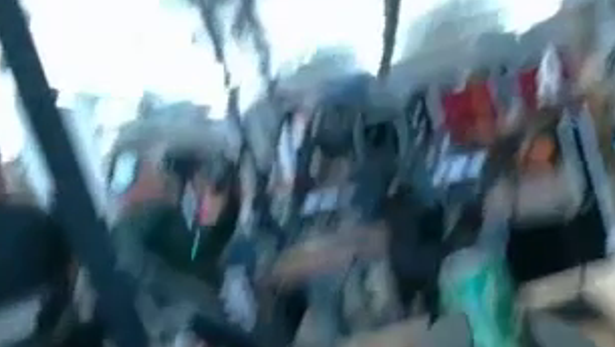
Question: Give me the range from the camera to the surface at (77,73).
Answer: Roughly 380.6 centimeters.

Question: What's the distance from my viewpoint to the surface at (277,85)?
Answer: About 336.8 centimeters.

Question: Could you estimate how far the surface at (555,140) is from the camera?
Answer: 387.9 centimeters or so.

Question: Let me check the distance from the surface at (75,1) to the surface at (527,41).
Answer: ~252.2 centimeters

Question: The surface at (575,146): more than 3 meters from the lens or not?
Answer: Yep.

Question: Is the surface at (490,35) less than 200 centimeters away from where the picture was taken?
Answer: Nope.

